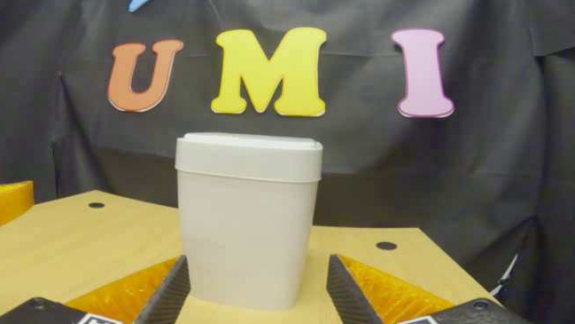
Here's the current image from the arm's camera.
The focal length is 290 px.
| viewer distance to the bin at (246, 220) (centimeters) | 35.6 |
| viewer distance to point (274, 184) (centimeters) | 34.3 |
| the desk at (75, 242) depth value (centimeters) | 48.6 |
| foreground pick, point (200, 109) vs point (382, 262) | point (382, 262) |
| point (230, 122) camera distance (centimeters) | 83.1 |
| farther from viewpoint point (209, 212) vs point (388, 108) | point (388, 108) |
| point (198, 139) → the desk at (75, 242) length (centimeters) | 46.2 |
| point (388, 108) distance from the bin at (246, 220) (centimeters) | 56.0 |
